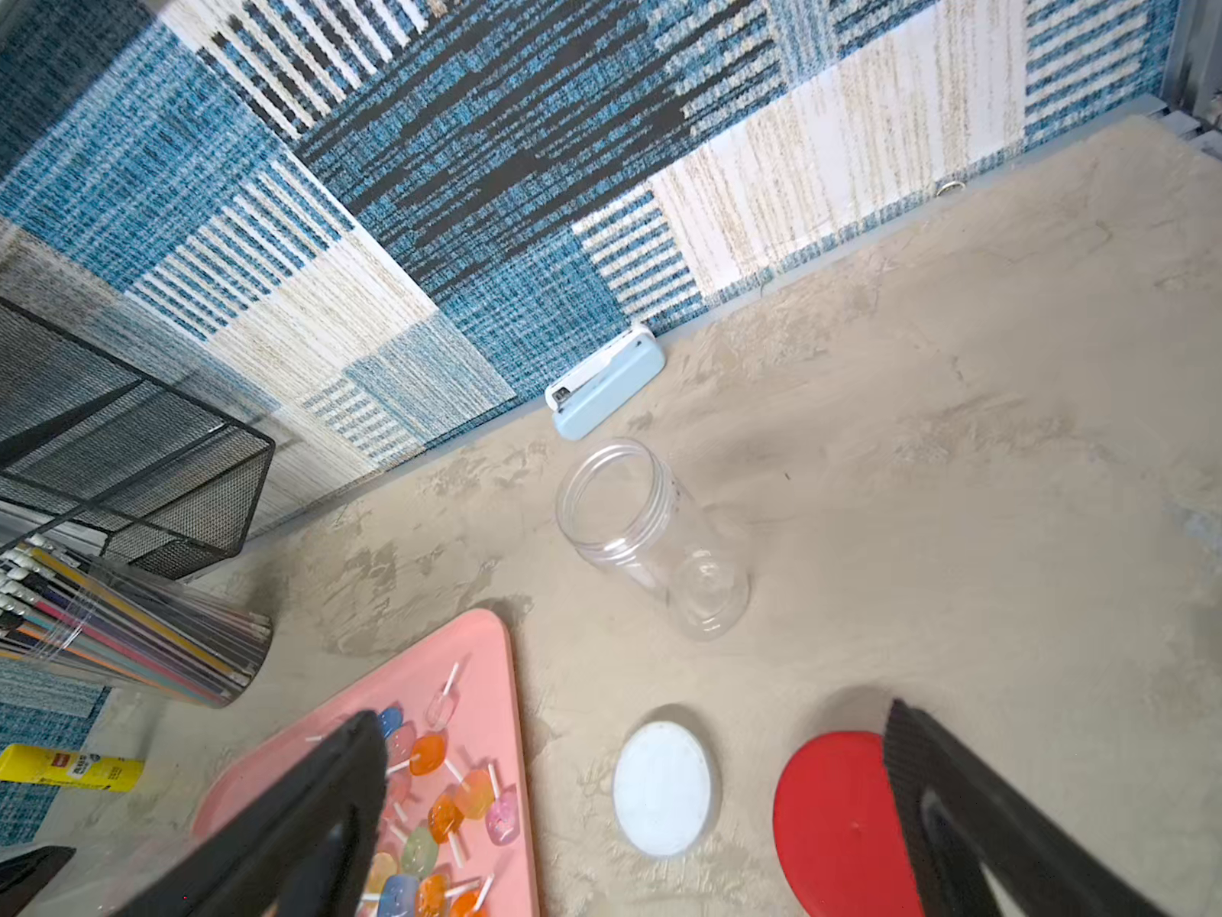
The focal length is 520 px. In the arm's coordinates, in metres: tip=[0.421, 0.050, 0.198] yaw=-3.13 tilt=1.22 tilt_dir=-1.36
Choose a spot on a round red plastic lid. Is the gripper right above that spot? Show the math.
Round red plastic lid: at (838, 829)
Going straight down, the gripper lands at: (830, 842)
Error right in the picture ≈ 0.004 m
Error up in the picture ≈ 0.004 m
Picture right, in the arm's axes = (cos(yaw), sin(yaw)) = (cos(-3.13), sin(-3.13)) = (-1.000, -0.012)
Picture up, in the arm's axes = (-sin(yaw), cos(yaw)) = (0.012, -1.000)
Move = error right * picture right + error up * picture up = 0.004 * (-1.000, -0.012) + 0.004 * (0.012, -1.000) = (-0.004, -0.004) m
Goal = tip + move = (0.421, 0.050) + (-0.004, -0.004) = (0.417, 0.046) m
Distance to move = sqrt((-0.004)^2 + (-0.004)^2) = 0.006 m
Lined up (within 0.02 m)? 0.006 < 0.02, so yes
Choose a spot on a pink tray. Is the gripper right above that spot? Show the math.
Pink tray: at (471, 641)
Going straight down, the gripper lands at: (830, 842)
Error right in the picture ≈ -0.234 m
Error up in the picture ≈ 0.124 m
Picture right, in the arm's axes = (cos(yaw), sin(yaw)) = (cos(-3.13), sin(-3.13)) = (-1.000, -0.012)
Picture up, in the arm's axes = (-sin(yaw), cos(yaw)) = (0.012, -1.000)
Move = error right * picture right + error up * picture up = -0.234 * (-1.000, -0.012) + 0.124 * (0.012, -1.000) = (0.235, -0.121) m
Goal = tip + move = (0.421, 0.050) + (0.235, -0.121) = (0.656, -0.071) m
Distance to move = sqrt(0.235^2 + (-0.121)^2) = 0.264 m
Lined up (within 0.02 m)? 0.264 >= 0.02, so no
